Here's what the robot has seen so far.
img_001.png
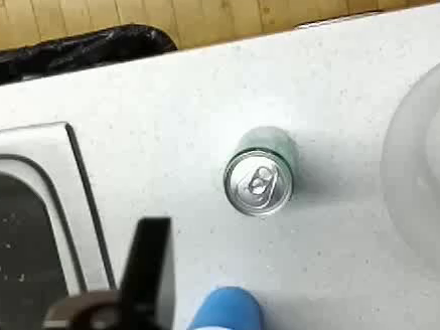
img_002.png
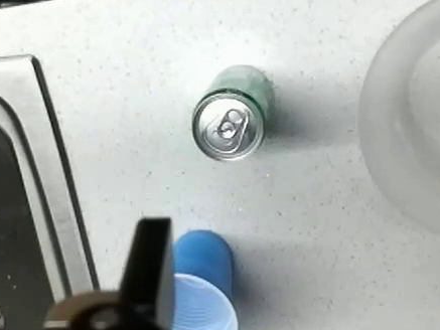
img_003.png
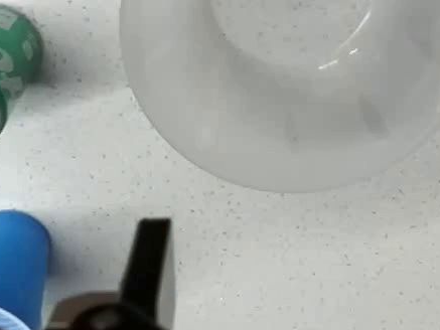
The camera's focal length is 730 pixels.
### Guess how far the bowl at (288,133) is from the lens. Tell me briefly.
491 mm from the camera.

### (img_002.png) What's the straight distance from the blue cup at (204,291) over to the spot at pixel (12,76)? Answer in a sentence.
That's roughly 262 mm.

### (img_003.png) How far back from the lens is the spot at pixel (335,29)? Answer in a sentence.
The depth is 492 mm.

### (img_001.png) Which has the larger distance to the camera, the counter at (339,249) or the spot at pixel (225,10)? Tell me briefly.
the spot at pixel (225,10)

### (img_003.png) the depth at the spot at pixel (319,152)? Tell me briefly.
485 mm.

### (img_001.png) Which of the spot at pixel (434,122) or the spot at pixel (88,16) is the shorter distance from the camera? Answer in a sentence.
The spot at pixel (434,122) is closer to the camera.

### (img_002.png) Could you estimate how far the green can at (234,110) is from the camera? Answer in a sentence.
The depth is 542 mm.

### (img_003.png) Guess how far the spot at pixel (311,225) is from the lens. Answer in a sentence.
That's 576 mm.

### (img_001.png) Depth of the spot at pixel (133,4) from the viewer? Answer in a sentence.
That's 1540 mm.

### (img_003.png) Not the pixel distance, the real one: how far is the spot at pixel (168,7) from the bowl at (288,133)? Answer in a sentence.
I'd say 114 mm.

